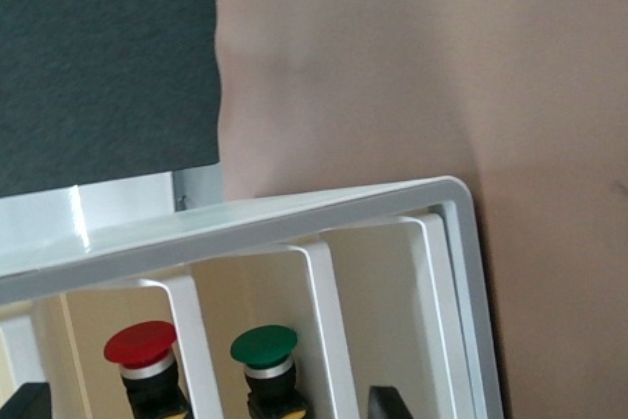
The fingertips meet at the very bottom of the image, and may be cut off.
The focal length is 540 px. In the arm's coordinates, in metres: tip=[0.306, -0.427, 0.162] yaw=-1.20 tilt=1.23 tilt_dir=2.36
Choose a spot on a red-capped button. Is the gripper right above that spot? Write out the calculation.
Red-capped button: at (151, 394)
Going straight down, the gripper lands at: (599, 288)
Error right in the picture ≈ -0.090 m
Error up in the picture ≈ -0.076 m
Picture right, in the arm's axes = (cos(yaw), sin(yaw)) = (cos(-1.20), sin(-1.20)) = (0.362, -0.932)
Picture up, in the arm's axes = (-sin(yaw), cos(yaw)) = (0.932, 0.362)
Move = error right × picture right + error up × picture up = -0.090 × (0.362, -0.932) + (-0.076) × (0.932, 0.362) = (-0.103, 0.056) m
Goal = tip + move = (0.306, -0.427) + (-0.103, 0.056) = (0.203, -0.371) m
Distance to move = √((-0.103)² + 0.056²) = 0.117 m
Lined up (within 0.02 m)? 0.117 ≥ 0.02, so no
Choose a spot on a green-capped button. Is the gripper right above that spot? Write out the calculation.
Green-capped button: at (271, 394)
Going straight down, the gripper lands at: (599, 288)
Error right in the picture ≈ -0.086 m
Error up in the picture ≈ -0.099 m
Picture right, in the arm's axes = (cos(yaw), sin(yaw)) = (cos(-1.20), sin(-1.20)) = (0.362, -0.932)
Picture up, in the arm's axes = (-sin(yaw), cos(yaw)) = (0.932, 0.362)
Move = error right × picture right + error up × picture up = -0.086 × (0.362, -0.932) + (-0.099) × (0.932, 0.362) = (-0.123, 0.044) m
Goal = tip + move = (0.306, -0.427) + (-0.123, 0.044) = (0.183, -0.383) m
Distance to move = √((-0.123)² + 0.044²) = 0.131 m
Lined up (within 0.02 m)? 0.131 ≥ 0.02, so no
